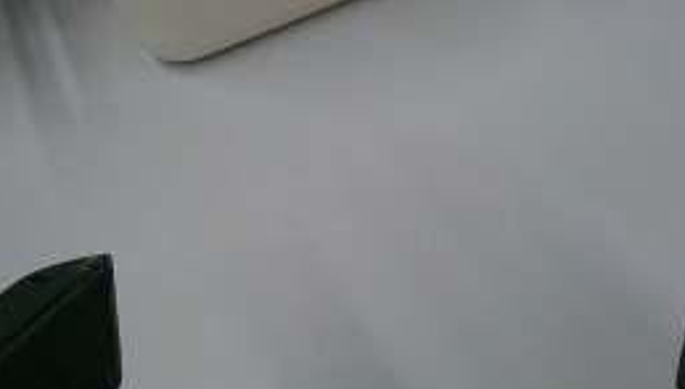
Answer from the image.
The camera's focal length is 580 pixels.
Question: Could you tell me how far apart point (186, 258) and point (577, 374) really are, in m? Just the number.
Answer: 0.161

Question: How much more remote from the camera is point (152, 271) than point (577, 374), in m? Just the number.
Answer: 0.053

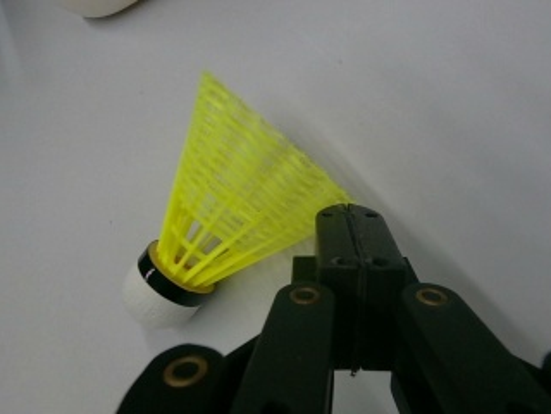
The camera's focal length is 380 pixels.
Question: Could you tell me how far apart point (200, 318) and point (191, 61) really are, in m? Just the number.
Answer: 0.134

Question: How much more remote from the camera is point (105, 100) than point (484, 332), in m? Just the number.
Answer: 0.150

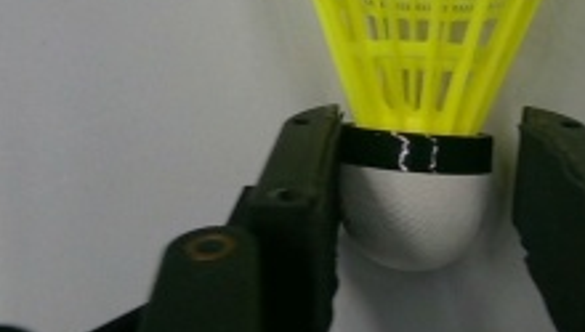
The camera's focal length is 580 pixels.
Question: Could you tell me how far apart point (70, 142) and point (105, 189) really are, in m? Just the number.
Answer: 0.015

